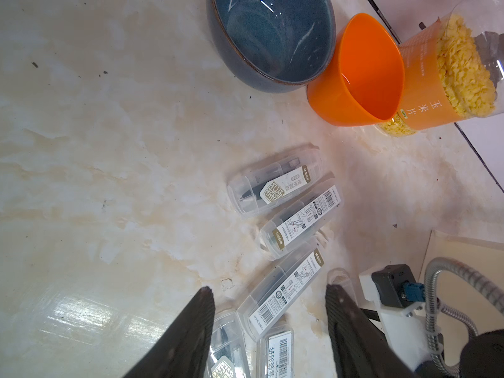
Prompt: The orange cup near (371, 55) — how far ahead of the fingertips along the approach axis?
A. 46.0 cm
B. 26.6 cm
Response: B

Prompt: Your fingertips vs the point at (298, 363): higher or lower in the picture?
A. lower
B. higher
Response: B

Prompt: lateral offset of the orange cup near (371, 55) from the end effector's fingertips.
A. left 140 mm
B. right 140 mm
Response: B

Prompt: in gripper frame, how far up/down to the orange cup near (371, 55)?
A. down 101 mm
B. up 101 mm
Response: B

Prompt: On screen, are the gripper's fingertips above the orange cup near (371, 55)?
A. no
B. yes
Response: A

